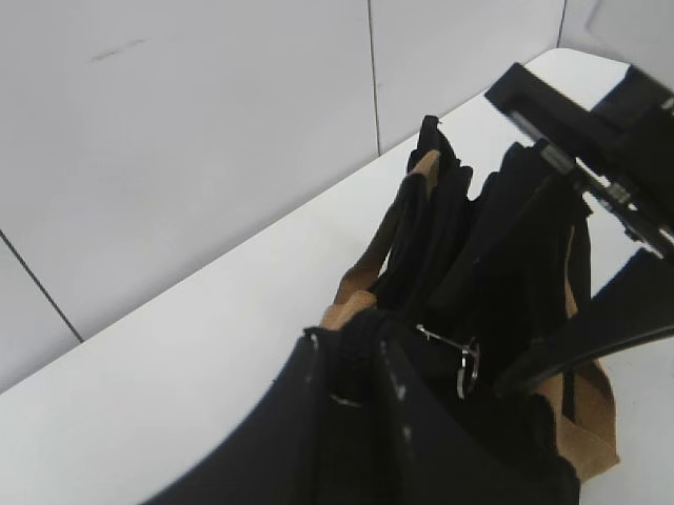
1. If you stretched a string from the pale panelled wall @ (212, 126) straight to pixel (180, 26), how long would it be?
approx. 91 millimetres
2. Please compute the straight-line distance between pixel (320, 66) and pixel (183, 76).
approx. 151 millimetres
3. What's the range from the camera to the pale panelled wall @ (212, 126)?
approx. 484 millimetres
